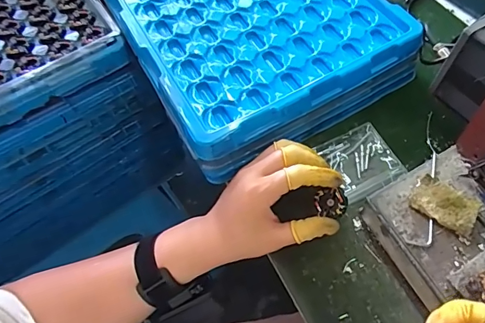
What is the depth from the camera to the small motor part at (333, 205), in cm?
37.4
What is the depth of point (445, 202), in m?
0.338
